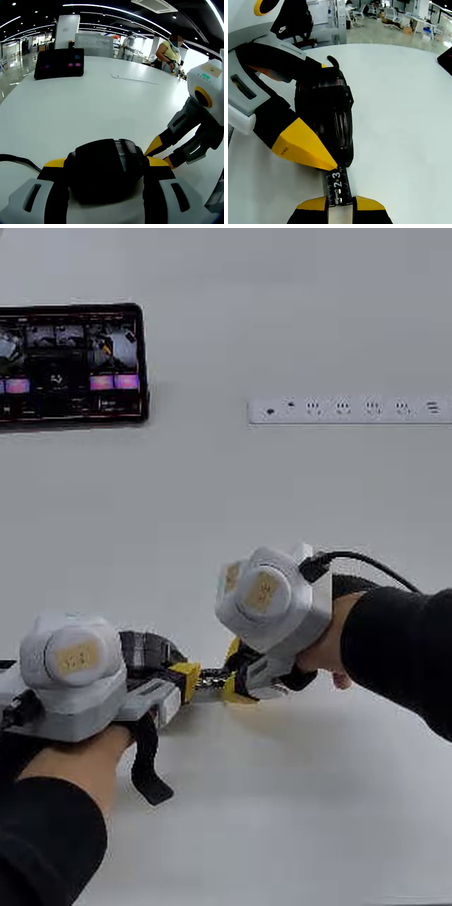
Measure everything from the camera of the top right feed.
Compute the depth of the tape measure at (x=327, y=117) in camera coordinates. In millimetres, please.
107

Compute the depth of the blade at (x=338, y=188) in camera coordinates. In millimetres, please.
102

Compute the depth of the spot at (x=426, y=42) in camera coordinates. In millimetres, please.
2645

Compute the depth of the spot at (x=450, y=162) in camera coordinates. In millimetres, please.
127

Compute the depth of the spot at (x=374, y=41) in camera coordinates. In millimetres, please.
2342

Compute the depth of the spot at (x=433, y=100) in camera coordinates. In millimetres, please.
203

